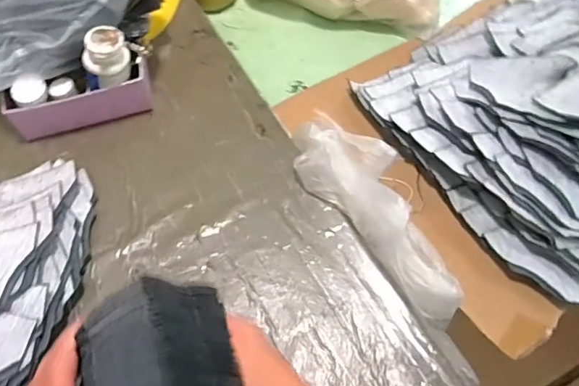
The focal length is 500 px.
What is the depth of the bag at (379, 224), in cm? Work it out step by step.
Edge pixels: (299, 128), (460, 305)
Physical size ~ 23.8 cm
Size in the image = sqrt((460 - 299)**2 + (305 - 128)**2) = 239 px
Distance = focal length * physical size / size in the image = 500 * 23.8 / 239 = 49.8 cm
